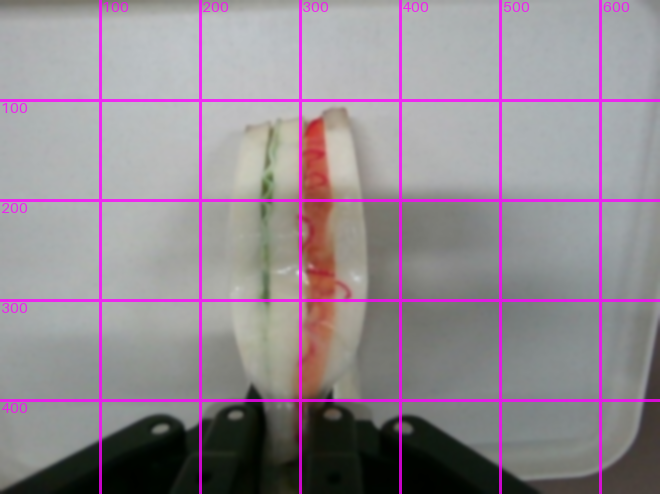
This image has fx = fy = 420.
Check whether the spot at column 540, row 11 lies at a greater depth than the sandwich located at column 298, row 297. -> Yep.
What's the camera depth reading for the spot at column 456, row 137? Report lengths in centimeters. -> Along the camera's viewing axis, the spot at column 456, row 137 is 20.4 cm out.
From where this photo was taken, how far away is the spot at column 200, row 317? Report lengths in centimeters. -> The spot at column 200, row 317 appears at a camera distance of 22.5 cm.
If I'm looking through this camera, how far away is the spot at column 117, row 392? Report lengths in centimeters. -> The spot at column 117, row 392 is at a depth of 23.5 cm.
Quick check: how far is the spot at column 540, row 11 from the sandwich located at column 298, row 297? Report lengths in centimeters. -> A string stretched from the spot at column 540, row 11 to the sandwich located at column 298, row 297 would measure 17.0 cm.
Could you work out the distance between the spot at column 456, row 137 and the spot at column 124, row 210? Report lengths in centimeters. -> The Euclidean distance from the spot at column 456, row 137 to the spot at column 124, row 210 measures 16.7 cm.
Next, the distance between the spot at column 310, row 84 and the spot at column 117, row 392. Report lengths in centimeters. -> The distance separating the spot at column 310, row 84 and the spot at column 117, row 392 is roughly 19.6 cm.
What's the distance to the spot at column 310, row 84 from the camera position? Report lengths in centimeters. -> The camera sees the spot at column 310, row 84 at a depth of 19.6 cm.
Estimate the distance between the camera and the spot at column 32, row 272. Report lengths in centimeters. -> The distance from the camera to the spot at column 32, row 272 is 21.5 cm.
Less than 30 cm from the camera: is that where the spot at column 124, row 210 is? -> Yep.
